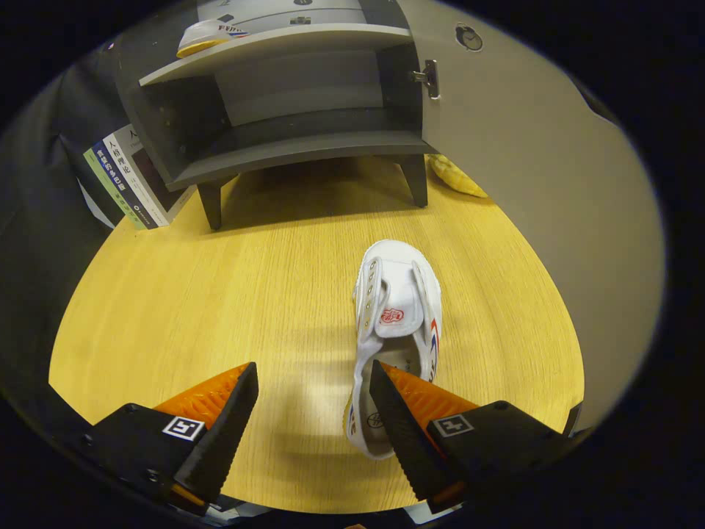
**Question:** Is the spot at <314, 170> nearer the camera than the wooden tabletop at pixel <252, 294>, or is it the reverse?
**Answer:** The wooden tabletop at pixel <252, 294>.

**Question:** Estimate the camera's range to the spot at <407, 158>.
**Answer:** 29.2 centimetres.

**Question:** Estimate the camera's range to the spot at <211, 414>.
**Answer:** 7.0 centimetres.

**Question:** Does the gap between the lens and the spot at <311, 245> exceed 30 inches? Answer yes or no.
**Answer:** No.

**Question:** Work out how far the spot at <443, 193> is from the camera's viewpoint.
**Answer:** 37.7 centimetres.

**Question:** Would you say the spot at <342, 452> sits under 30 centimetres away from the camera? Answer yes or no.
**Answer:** Yes.

